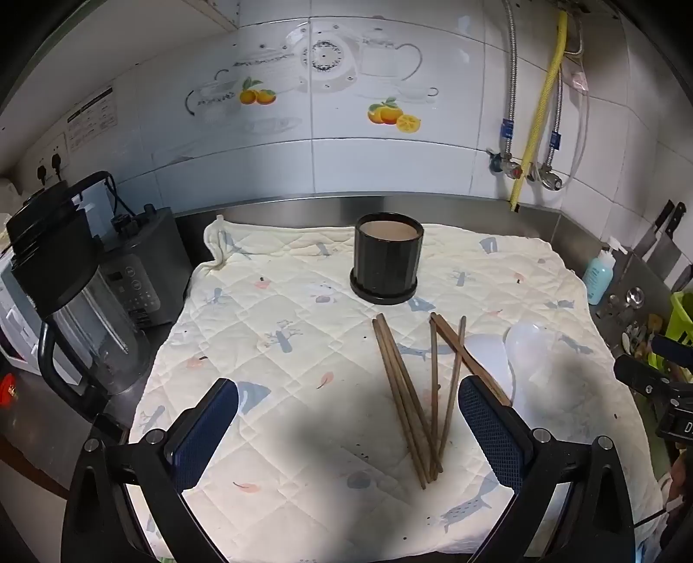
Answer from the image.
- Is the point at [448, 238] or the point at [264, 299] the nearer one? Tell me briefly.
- The point at [264, 299] sits closer.
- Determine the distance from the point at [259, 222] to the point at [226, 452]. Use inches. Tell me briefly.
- 15.8 inches
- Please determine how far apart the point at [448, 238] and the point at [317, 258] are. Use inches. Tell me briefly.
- 10.7 inches
